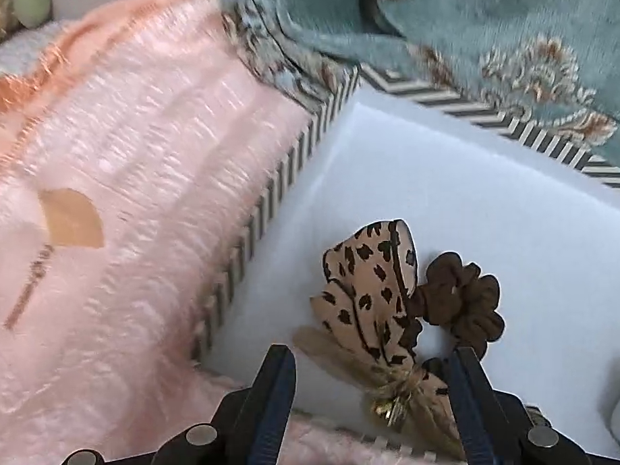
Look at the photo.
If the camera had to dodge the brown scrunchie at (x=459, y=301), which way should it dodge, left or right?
left
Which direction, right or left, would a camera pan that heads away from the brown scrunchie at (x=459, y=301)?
left
